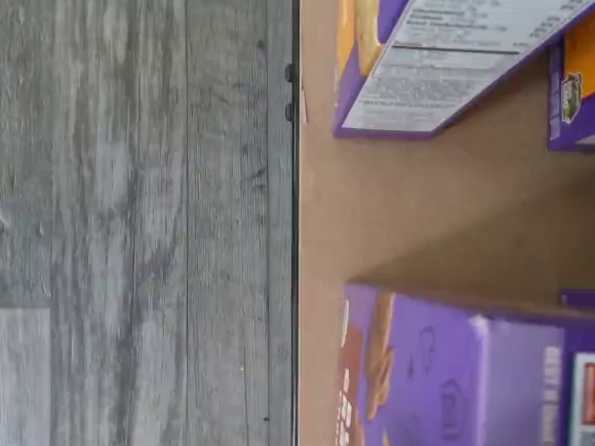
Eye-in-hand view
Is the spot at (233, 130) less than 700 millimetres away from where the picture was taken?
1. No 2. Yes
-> 2
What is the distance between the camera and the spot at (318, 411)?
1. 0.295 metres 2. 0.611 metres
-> 1
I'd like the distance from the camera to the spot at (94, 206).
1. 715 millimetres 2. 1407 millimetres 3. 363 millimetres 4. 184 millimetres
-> 3
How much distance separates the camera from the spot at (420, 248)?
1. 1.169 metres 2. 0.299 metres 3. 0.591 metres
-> 2
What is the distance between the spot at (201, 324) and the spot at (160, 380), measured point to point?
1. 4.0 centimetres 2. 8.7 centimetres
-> 1
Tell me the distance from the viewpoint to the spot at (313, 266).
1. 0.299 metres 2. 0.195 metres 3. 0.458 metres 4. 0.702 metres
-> 1
